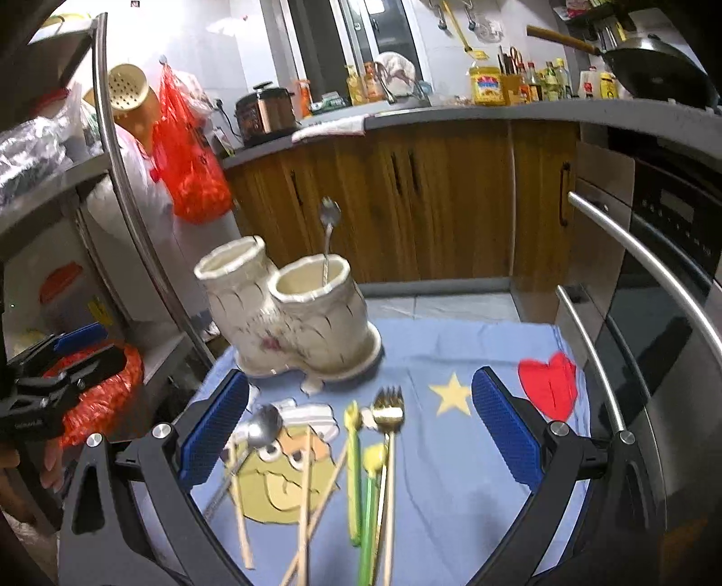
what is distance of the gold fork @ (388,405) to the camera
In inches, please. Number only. 9.7
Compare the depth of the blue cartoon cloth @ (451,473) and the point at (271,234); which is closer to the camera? blue cartoon cloth @ (451,473)
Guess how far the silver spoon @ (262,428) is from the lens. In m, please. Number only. 0.250
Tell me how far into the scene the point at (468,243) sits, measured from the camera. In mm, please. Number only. 1029
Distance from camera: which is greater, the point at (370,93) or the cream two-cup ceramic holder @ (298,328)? point at (370,93)
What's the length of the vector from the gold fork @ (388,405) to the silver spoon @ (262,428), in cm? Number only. 13.1
